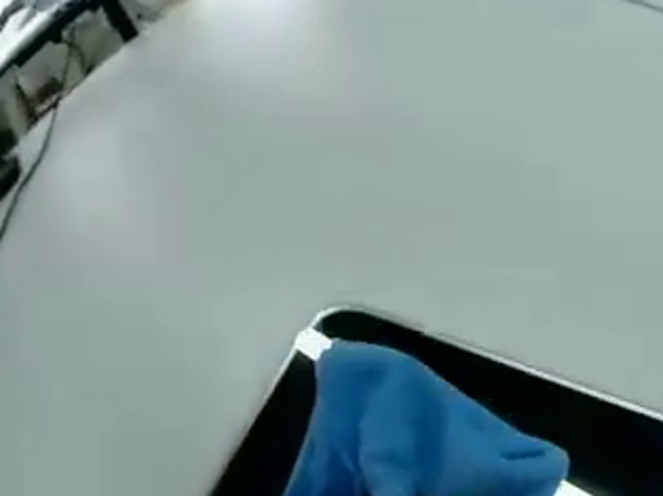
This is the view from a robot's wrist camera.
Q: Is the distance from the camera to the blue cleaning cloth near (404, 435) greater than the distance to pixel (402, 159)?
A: No.
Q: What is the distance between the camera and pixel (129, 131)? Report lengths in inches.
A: 13.9 in.
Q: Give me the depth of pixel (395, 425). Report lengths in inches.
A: 4.4 in.
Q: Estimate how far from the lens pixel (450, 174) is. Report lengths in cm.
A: 20.5 cm.
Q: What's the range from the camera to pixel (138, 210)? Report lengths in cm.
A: 27.0 cm.
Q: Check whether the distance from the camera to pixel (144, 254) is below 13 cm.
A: No.
